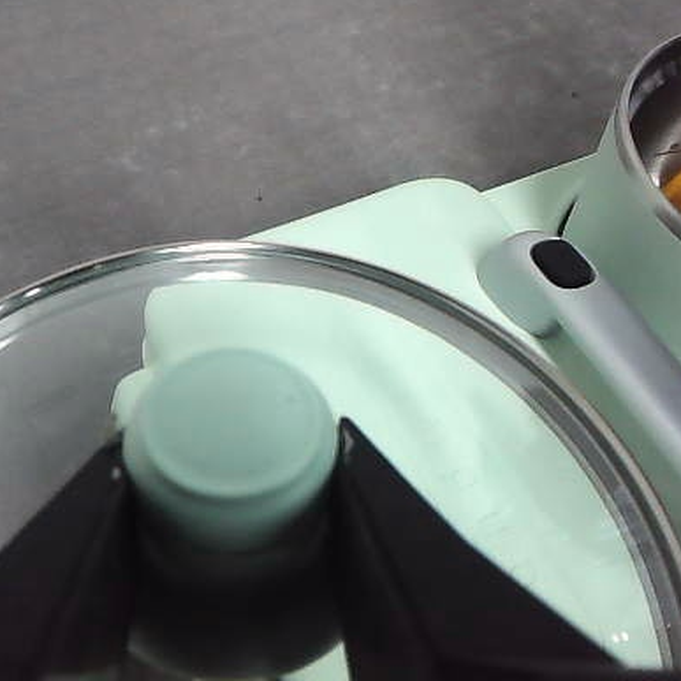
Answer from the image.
Would a gripper nudging the mint-green knob straight to the image's closest side edge push it right or left?
A: left B: right
A
In which direction, right or left, would the mint-green knob travel across the frame if it were brought toward the middle?
A: right B: left
A
